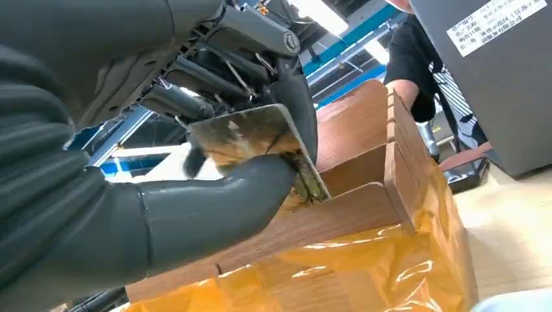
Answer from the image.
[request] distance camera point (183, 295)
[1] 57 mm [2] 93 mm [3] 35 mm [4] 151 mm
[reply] 4
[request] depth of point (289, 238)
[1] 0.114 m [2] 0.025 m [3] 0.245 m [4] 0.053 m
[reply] 1
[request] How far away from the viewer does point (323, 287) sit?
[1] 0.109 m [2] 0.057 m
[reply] 1
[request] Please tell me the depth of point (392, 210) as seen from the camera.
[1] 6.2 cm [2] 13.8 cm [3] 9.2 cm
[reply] 3
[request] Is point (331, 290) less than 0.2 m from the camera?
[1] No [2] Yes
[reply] 2
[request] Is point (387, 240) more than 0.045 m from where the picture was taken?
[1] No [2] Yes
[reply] 2
